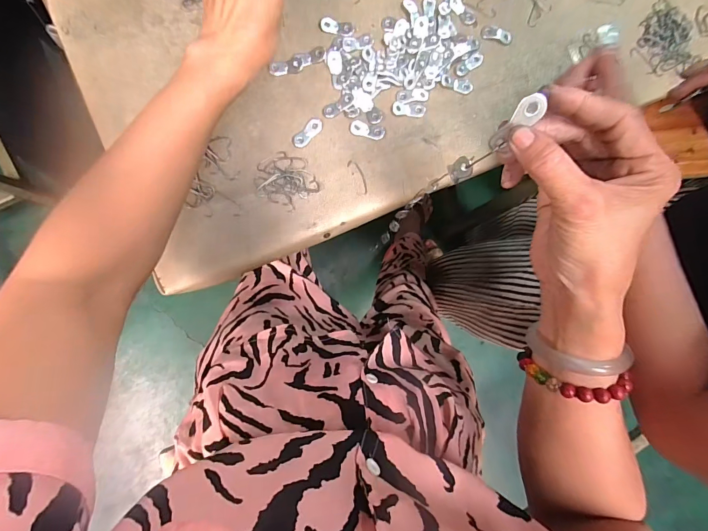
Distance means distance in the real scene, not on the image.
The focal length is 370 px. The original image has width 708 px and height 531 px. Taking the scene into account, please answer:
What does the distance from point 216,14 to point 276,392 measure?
1.072 feet

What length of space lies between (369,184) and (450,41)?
0.625ft

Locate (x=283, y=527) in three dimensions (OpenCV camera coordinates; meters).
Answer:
(-0.036, 0.134, 0.189)

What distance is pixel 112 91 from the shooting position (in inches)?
15.11

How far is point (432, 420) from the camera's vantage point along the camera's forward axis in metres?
0.355

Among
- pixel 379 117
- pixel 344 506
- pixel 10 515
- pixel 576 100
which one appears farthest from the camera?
pixel 379 117

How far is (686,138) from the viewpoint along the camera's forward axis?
0.634 metres

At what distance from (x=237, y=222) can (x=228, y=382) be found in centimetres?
16.6

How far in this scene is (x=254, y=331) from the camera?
1.461ft

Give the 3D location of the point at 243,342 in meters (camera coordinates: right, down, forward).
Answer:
(-0.128, 0.089, 0.429)

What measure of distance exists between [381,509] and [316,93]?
38.9 centimetres

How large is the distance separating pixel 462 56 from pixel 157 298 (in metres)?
1.058

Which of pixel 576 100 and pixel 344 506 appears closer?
pixel 576 100

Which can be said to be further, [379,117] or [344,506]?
[379,117]

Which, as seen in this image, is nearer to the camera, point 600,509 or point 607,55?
point 600,509

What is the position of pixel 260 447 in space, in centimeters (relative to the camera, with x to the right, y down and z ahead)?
(-6.2, 12.1, 24.7)

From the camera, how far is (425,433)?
0.341 metres

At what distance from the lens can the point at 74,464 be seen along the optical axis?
157 millimetres

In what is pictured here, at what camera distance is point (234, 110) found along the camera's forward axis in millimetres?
396

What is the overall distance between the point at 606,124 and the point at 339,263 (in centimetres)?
100.0

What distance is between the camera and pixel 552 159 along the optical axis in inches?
7.75

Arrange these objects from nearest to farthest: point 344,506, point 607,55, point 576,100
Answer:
1. point 576,100
2. point 344,506
3. point 607,55

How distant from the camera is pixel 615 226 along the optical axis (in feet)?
0.656
